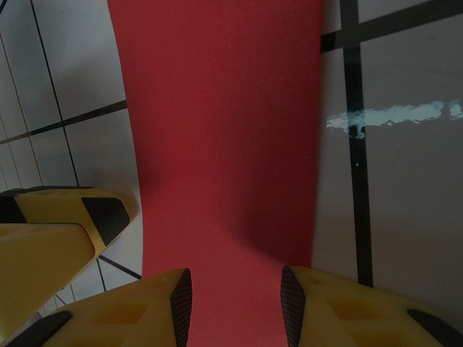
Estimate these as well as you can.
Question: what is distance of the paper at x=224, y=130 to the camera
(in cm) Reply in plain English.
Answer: About 9.6 centimetres from the camera.

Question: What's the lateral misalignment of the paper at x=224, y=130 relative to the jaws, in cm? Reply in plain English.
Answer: For the paper at x=224, y=130: 0.4 centimetres to the left.

